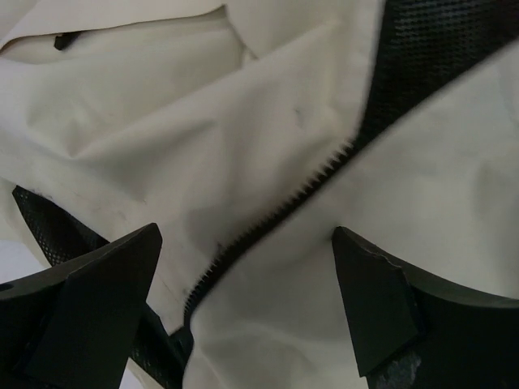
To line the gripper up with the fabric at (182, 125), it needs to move 3.0 cm left.
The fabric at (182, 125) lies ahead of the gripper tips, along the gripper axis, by 3.8 cm.
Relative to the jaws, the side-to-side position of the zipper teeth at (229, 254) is 0.9 cm left.
